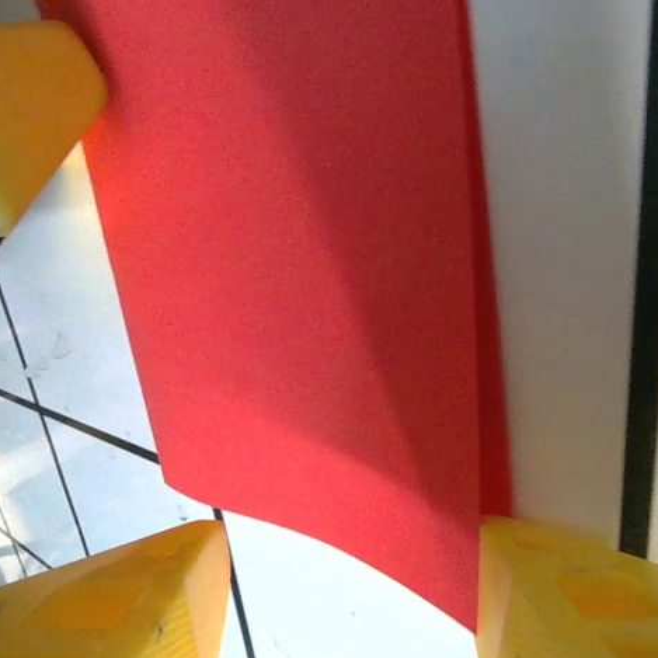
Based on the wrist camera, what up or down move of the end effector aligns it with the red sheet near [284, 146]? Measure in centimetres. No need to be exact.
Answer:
Up: 6cm
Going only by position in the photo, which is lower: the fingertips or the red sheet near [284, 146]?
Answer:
The fingertips
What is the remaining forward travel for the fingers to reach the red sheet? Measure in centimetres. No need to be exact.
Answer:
Approx. 3cm
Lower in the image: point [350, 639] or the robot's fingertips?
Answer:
Point [350, 639]
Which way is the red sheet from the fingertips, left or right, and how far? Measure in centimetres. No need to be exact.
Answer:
Left: 1cm
